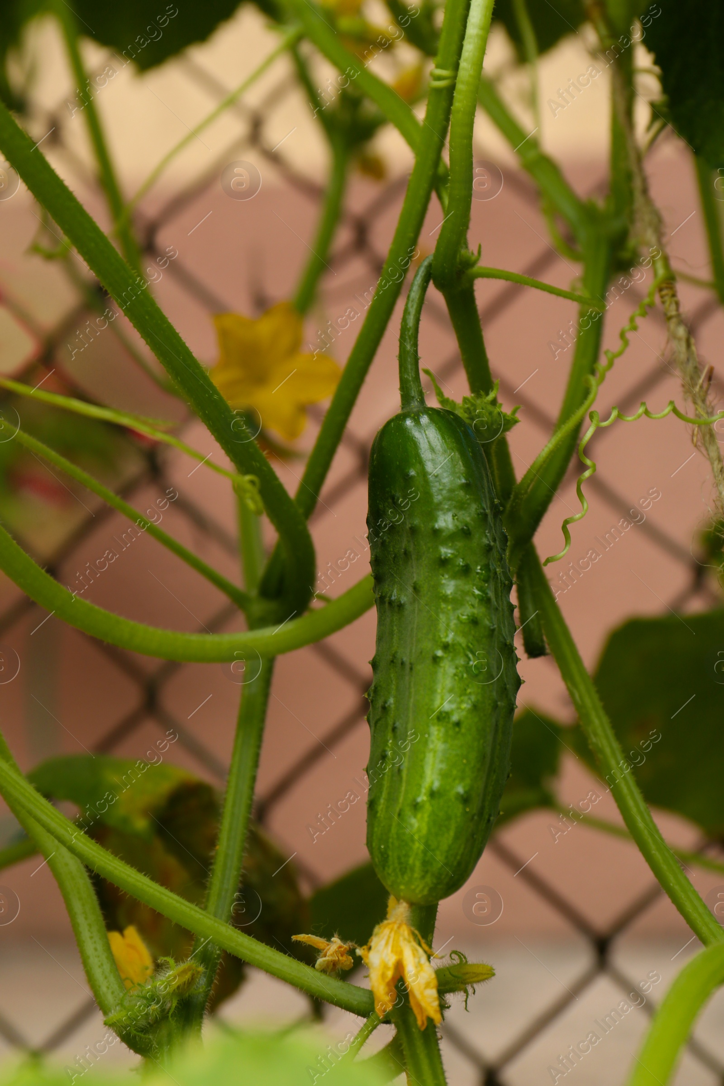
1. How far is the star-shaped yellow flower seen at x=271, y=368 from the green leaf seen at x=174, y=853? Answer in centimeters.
12.2
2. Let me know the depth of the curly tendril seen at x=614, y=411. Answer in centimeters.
27.7
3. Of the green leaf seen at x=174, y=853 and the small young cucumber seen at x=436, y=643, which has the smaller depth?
small young cucumber
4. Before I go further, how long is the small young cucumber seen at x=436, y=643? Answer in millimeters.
112
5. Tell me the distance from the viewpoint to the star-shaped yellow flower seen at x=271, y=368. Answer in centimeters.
37.6
